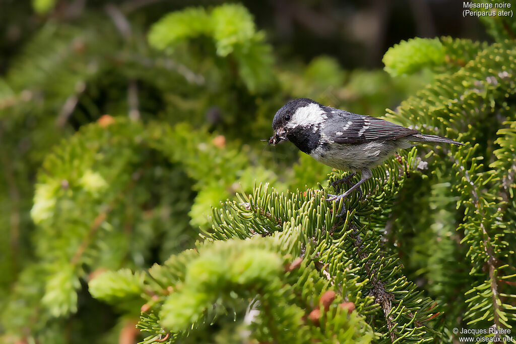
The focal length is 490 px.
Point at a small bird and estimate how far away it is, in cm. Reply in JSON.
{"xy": [343, 138], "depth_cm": 29.4}
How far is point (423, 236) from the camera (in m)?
0.27
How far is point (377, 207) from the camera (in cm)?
23.9
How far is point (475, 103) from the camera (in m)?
0.26
